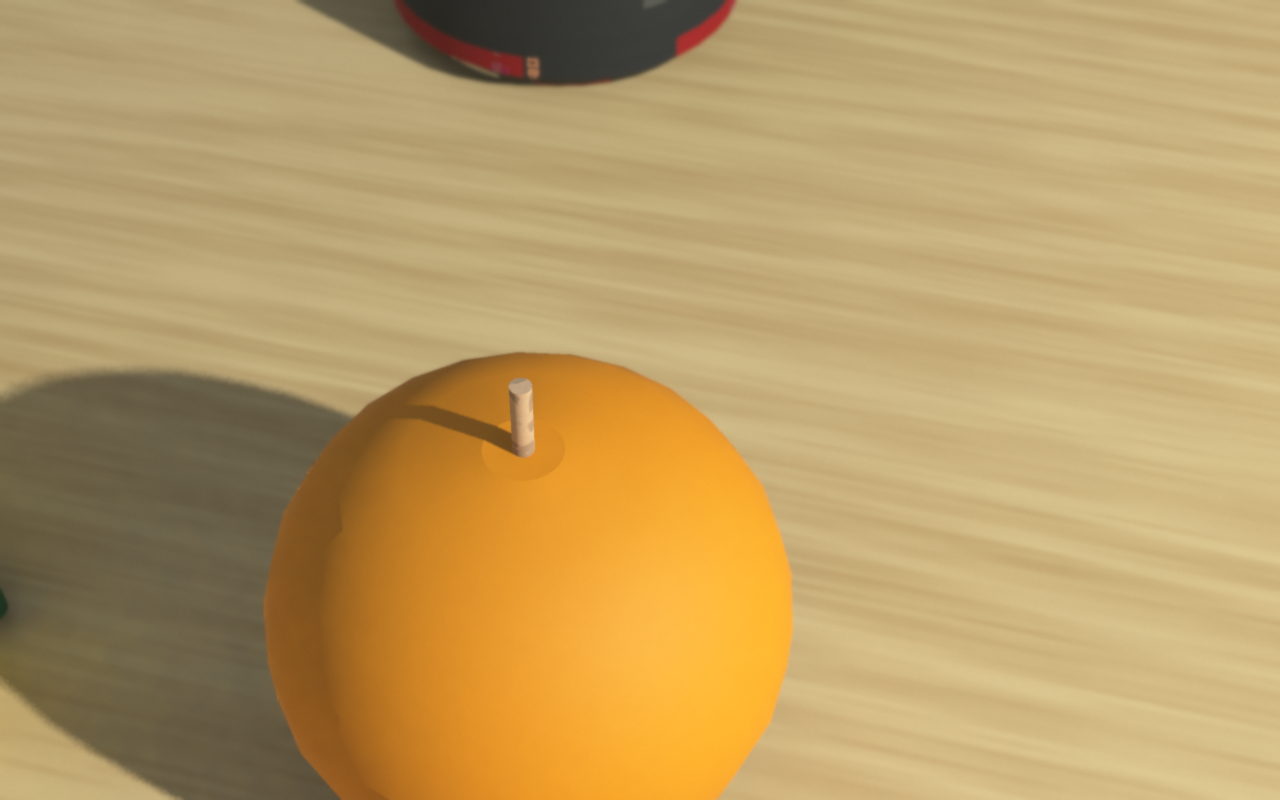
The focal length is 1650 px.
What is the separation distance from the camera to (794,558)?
0.819 feet

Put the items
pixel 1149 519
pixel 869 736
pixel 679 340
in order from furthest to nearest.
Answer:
1. pixel 679 340
2. pixel 1149 519
3. pixel 869 736

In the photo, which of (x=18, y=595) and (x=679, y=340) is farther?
(x=679, y=340)

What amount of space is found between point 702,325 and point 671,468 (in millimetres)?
99

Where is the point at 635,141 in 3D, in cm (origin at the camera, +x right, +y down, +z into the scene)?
(-0.1, -5.0, 31.8)

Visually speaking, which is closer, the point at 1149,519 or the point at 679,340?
the point at 1149,519

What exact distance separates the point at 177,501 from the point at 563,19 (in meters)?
0.119

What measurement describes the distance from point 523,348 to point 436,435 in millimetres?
94

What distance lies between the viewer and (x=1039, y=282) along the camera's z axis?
0.961 ft

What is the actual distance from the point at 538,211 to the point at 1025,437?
0.098 meters

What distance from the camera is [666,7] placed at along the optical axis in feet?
1.040

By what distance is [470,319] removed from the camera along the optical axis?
284mm

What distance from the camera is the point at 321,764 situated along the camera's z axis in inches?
7.49

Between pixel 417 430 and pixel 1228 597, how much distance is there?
5.11 inches

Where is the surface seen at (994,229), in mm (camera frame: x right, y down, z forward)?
(65, -31, 303)

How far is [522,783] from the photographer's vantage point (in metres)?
0.177

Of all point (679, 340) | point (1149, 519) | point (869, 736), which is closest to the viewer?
point (869, 736)

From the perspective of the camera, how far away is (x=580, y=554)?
0.580 feet

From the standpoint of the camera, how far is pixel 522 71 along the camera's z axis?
0.321 meters

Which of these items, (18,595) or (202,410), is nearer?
(18,595)

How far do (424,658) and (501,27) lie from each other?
171 millimetres

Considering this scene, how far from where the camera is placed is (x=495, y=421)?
187mm

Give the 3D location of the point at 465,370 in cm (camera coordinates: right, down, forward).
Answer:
(-2.1, -0.4, 19.8)
